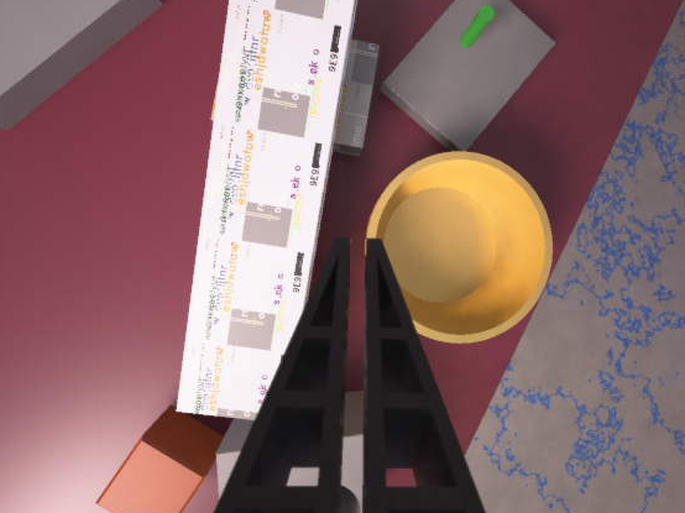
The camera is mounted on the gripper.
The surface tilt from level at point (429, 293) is 1°.
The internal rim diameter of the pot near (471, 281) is 0.095 m.
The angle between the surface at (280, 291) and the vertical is 80°.
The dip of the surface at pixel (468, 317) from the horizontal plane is 74°.
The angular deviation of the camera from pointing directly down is 4°.
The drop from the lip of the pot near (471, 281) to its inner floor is 0.040 m.
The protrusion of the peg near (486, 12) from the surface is 0.032 m.
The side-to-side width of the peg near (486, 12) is 0.009 m.
